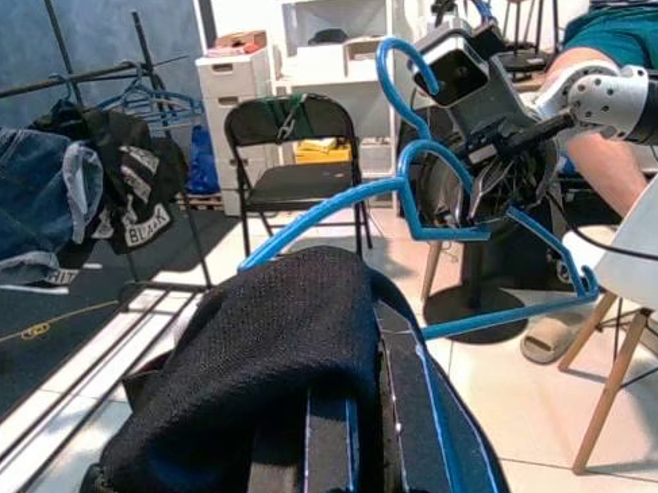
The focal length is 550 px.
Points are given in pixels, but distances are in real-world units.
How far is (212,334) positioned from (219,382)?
0.041 feet

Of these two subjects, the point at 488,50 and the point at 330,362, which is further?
the point at 488,50

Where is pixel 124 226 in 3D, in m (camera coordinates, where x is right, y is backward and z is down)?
(-0.495, -1.320, -0.050)

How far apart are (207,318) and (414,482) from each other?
4.8 centimetres

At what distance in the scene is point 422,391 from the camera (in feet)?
0.239

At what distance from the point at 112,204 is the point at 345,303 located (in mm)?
1314

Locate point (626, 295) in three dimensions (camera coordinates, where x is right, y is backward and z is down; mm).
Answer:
(509, -948, 83)

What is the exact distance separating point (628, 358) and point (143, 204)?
3.686 feet

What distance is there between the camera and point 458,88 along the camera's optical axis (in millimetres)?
386

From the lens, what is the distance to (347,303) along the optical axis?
3.57 inches

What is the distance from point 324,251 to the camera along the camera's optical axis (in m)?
0.107

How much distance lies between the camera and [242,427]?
0.076 m

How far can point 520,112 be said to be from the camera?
386 mm

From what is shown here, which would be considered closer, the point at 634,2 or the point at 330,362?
the point at 330,362

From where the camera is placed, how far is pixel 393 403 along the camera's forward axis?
71 millimetres

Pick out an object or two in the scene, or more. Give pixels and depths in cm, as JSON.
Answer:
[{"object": "seated person", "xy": [633, 11], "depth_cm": 135.3}]

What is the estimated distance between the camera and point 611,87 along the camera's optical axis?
1.298 ft

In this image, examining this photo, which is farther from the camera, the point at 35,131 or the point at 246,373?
the point at 35,131
